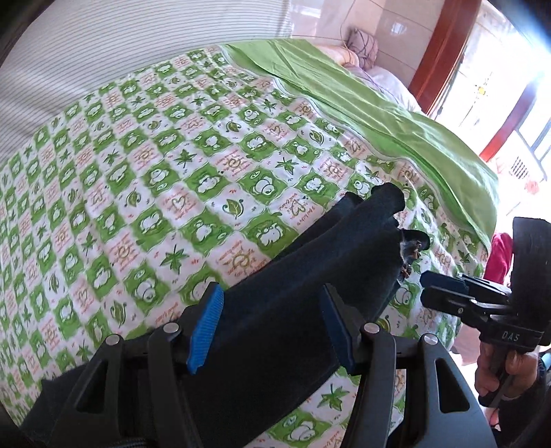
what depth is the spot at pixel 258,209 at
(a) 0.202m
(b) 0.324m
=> a
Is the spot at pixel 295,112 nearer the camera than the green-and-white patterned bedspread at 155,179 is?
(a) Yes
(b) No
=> b
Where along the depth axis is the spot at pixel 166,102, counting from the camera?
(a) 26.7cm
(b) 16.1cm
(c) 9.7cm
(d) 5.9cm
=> a
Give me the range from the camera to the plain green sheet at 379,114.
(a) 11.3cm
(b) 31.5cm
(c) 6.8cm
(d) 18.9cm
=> b
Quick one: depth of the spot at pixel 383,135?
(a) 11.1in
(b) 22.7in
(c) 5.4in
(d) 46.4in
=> a
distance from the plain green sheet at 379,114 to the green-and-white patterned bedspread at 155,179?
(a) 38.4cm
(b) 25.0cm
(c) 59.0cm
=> a
